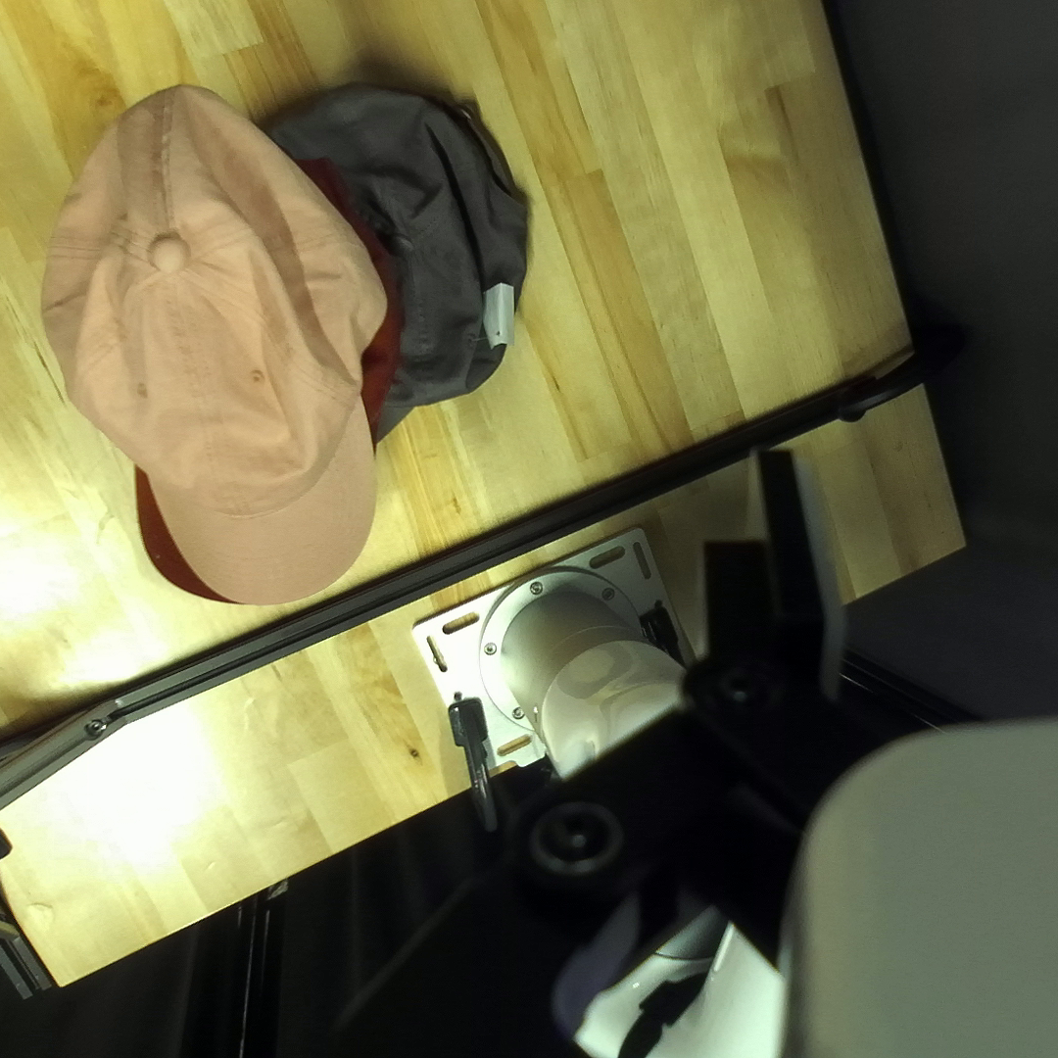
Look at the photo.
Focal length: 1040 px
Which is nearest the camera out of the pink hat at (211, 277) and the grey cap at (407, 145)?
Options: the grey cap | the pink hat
the pink hat
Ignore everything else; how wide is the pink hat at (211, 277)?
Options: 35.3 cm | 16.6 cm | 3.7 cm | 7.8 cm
16.6 cm
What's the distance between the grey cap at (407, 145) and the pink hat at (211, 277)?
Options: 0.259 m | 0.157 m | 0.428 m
0.157 m
